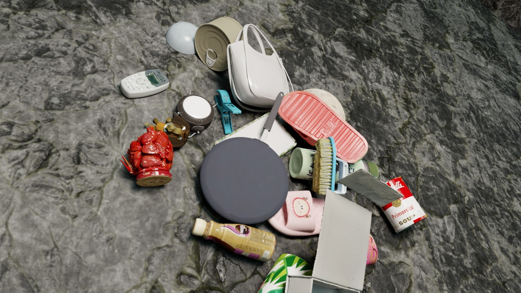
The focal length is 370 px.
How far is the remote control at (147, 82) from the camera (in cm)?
89.1
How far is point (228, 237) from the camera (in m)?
0.719
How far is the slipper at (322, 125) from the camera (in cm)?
93.0
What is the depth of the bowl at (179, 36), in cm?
103.0
